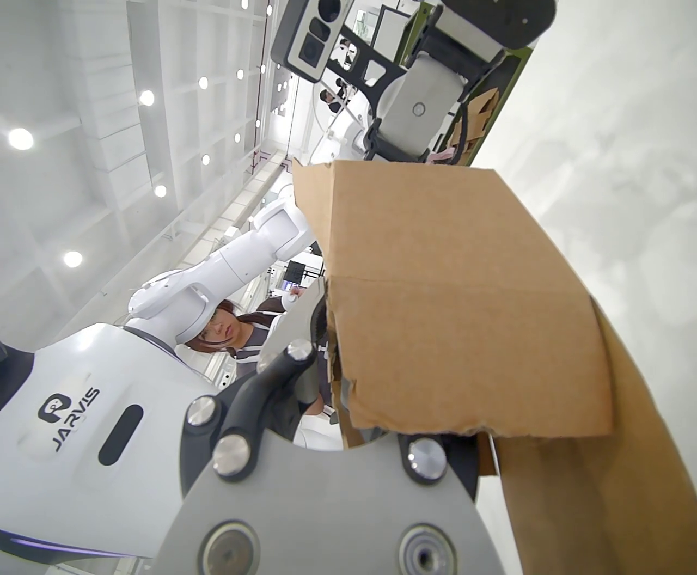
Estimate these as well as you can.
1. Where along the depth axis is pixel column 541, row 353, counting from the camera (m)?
0.068
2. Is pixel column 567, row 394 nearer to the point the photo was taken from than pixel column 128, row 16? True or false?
True
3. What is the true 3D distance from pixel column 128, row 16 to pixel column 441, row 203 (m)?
5.924
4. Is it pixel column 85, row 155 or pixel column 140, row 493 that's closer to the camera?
pixel column 140, row 493
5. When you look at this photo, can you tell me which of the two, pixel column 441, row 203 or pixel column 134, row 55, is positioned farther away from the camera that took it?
pixel column 134, row 55
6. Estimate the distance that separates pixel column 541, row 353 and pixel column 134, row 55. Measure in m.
6.119
